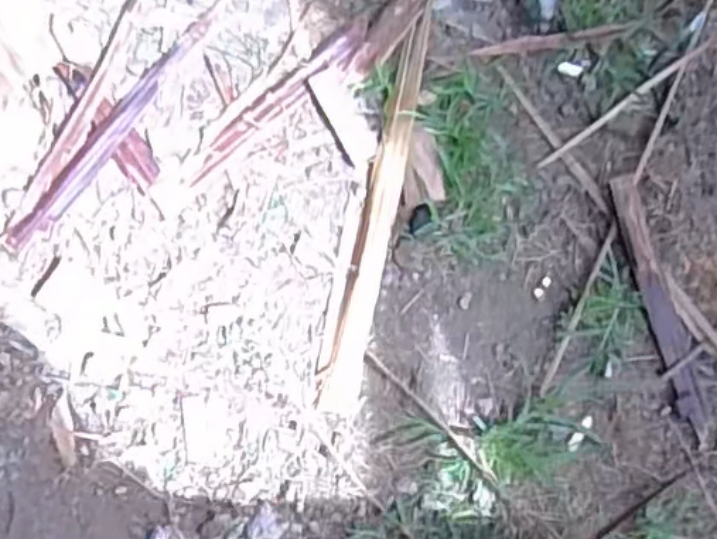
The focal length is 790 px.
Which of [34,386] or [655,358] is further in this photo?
[655,358]

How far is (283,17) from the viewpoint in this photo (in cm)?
88.8

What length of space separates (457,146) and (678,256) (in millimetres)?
295

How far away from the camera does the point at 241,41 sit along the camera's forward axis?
876 mm

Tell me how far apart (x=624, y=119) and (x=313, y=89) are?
36.3 centimetres

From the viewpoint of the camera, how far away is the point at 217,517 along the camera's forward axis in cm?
84.0

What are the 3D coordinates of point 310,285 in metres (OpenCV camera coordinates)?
(-0.052, 0.017, 0.862)

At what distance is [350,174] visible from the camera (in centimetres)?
87.1

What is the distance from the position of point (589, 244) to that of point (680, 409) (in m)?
0.220

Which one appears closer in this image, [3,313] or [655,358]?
[3,313]

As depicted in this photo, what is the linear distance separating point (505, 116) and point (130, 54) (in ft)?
1.366

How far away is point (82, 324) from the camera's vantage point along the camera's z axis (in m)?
0.829

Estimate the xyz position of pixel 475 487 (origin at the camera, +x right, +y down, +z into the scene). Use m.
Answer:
(0.128, 0.238, 0.862)

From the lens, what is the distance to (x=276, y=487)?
0.846 metres

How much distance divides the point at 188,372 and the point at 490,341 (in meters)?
0.333

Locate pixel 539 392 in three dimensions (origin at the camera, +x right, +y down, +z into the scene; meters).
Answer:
(0.200, 0.136, 0.879)

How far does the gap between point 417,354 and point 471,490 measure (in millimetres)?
159

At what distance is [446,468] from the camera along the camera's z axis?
85.9 cm

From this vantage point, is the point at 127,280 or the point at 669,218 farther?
the point at 669,218

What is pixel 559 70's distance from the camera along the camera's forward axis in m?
0.926

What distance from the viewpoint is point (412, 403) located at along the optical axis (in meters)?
0.861
